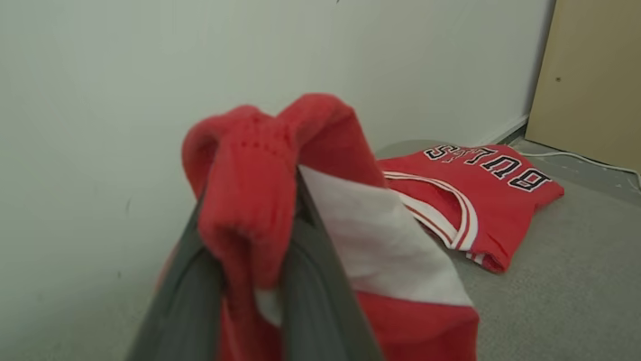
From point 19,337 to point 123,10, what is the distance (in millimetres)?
369

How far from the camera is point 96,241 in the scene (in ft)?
1.57

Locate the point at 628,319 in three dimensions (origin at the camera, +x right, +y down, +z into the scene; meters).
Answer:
(0.256, 0.115, 0.426)

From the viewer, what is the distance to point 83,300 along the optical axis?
493mm

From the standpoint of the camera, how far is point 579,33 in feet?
3.93

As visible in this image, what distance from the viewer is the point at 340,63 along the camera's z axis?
686mm

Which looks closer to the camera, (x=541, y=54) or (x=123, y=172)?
(x=123, y=172)

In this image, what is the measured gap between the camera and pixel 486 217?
51.2 centimetres

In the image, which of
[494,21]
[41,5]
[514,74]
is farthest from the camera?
[514,74]

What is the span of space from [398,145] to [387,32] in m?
0.22

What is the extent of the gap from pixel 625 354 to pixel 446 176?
0.843 ft

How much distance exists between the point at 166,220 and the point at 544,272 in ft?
1.36

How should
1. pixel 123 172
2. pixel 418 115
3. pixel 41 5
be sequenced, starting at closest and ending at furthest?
pixel 41 5, pixel 123 172, pixel 418 115

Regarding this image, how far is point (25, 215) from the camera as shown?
40.5 cm

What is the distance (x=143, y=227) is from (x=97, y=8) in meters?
0.27

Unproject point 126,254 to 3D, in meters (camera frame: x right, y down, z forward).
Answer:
(-0.235, 0.092, 0.516)

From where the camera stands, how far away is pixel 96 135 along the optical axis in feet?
1.41

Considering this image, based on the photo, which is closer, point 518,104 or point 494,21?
point 494,21

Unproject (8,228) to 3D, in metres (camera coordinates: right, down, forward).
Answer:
(-0.308, 0.052, 0.396)

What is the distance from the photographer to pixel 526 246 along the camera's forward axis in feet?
1.67

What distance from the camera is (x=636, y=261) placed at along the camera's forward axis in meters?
0.50

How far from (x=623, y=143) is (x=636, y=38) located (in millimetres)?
273
